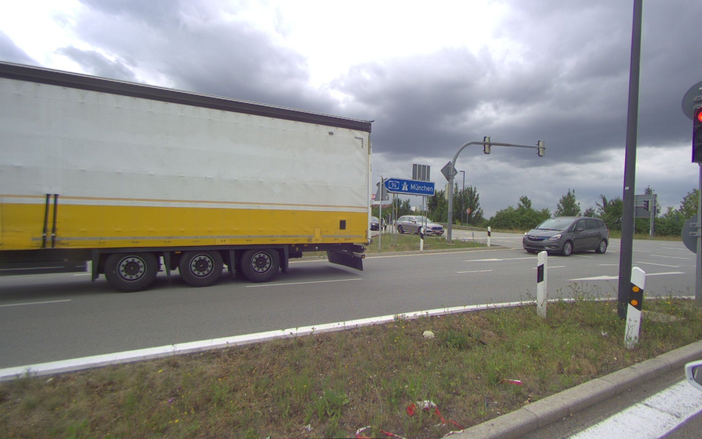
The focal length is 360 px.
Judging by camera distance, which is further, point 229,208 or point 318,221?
point 318,221

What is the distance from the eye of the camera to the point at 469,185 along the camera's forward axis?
166 ft

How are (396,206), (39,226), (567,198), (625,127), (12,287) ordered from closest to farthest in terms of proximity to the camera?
(625,127)
(39,226)
(12,287)
(567,198)
(396,206)

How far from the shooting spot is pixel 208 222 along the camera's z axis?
784 centimetres

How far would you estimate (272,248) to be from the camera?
861 centimetres

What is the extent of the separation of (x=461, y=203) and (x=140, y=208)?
166 feet

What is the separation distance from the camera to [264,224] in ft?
27.7

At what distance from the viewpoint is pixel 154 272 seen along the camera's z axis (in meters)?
7.33

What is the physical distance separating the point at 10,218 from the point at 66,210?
2.60 feet

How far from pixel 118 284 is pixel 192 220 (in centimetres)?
203

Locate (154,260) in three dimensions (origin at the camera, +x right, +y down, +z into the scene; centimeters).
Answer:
(-408, 76, 737)

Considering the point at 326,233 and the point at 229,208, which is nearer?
the point at 229,208

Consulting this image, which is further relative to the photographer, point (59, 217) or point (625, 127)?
point (59, 217)

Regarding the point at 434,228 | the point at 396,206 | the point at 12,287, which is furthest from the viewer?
the point at 396,206

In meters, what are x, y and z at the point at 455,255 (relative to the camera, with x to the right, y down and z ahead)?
(3.92, 1.24, 13.88)

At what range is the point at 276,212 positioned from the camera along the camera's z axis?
8573 mm

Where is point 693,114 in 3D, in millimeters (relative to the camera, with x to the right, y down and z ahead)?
(5796, -1766, 6147)

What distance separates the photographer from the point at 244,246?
8271mm

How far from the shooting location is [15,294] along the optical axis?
6.75 metres

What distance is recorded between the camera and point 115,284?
7741 millimetres

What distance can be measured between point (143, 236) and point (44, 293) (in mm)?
1953

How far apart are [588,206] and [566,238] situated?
34.2 metres

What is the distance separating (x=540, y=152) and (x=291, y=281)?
2224cm
